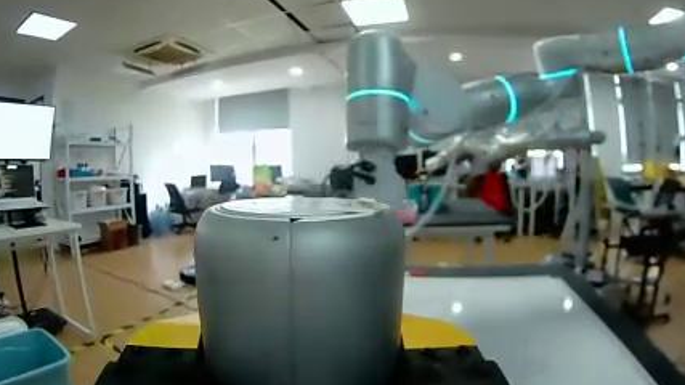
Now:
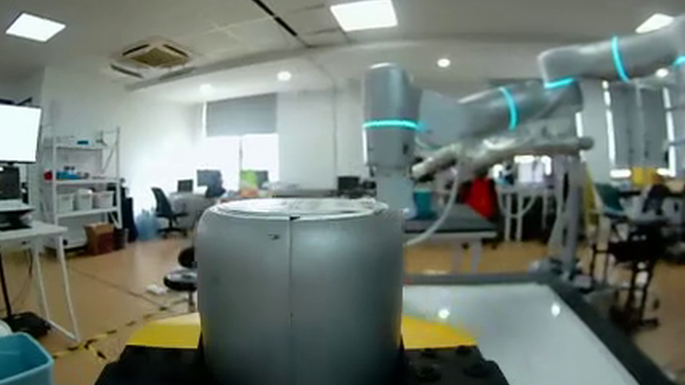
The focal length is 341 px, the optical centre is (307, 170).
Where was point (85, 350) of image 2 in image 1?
[102, 345]
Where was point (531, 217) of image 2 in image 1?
[544, 211]
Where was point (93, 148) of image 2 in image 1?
[106, 145]
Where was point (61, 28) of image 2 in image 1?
[72, 26]
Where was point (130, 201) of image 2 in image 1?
[144, 197]
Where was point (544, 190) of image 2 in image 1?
[556, 183]
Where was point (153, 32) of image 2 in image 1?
[164, 30]
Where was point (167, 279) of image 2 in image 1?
[183, 274]
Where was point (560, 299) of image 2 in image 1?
[573, 292]
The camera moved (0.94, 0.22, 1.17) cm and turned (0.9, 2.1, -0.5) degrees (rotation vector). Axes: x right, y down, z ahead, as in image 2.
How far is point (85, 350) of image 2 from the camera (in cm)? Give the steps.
Same point in image 1: (102, 345)
Lens distortion: too large to triangulate
Depth ≈ 148.3 cm
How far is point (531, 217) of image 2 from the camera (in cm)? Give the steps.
Same point in image 1: (544, 211)
Lens distortion: too large to triangulate
Depth ≈ 376.7 cm
